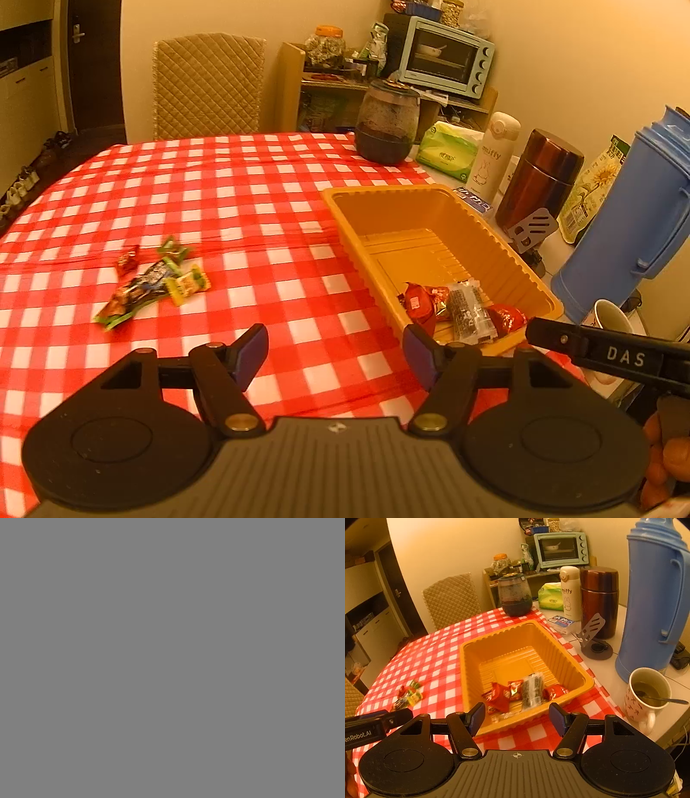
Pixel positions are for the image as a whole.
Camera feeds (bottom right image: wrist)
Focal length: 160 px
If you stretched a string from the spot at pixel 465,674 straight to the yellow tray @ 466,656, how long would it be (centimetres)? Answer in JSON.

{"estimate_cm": 7.8}

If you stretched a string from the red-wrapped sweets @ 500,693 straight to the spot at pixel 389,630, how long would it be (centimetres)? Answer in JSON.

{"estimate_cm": 302.8}

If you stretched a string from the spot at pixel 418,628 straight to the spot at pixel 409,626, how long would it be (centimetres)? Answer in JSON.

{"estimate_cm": 22.4}

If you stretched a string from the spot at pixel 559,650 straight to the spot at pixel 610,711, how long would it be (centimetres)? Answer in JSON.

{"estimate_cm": 15.5}

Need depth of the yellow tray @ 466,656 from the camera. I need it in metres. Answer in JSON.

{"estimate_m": 0.376}

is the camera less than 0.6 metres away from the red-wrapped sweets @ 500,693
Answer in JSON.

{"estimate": true}

